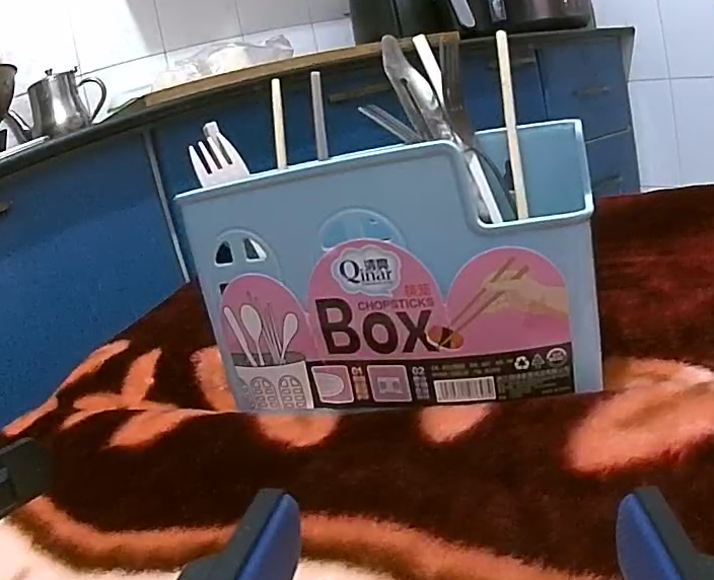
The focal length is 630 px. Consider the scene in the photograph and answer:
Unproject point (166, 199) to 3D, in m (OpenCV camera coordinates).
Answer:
(-0.258, -0.123, 0.808)

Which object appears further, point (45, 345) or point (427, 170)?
point (45, 345)

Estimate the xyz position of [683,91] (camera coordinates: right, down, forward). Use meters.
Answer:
(0.802, -0.522, 1.363)

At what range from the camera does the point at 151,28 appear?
48.28 inches

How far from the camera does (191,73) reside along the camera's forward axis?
3.313 ft

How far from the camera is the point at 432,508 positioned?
7.81 inches

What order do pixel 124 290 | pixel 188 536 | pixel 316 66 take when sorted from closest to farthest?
pixel 188 536 < pixel 124 290 < pixel 316 66

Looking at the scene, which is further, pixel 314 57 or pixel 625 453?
pixel 314 57

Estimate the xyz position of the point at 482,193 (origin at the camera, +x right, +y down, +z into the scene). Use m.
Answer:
(0.055, -0.044, 0.272)

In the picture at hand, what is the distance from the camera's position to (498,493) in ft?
0.644

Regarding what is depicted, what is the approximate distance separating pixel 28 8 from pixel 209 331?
3.434ft

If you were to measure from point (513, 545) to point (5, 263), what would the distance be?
71.4 cm

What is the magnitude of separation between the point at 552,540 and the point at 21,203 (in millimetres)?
729

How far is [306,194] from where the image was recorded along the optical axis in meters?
0.262

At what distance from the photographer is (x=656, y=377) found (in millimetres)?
266

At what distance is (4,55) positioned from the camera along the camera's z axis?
1043 mm

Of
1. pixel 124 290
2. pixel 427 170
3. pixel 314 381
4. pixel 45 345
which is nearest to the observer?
pixel 427 170

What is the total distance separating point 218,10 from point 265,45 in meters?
0.272

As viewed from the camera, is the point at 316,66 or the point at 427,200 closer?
the point at 427,200

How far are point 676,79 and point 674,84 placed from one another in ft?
0.050

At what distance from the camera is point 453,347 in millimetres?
257

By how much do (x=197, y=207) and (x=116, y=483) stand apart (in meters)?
0.135

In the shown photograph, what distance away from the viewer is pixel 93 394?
0.412m
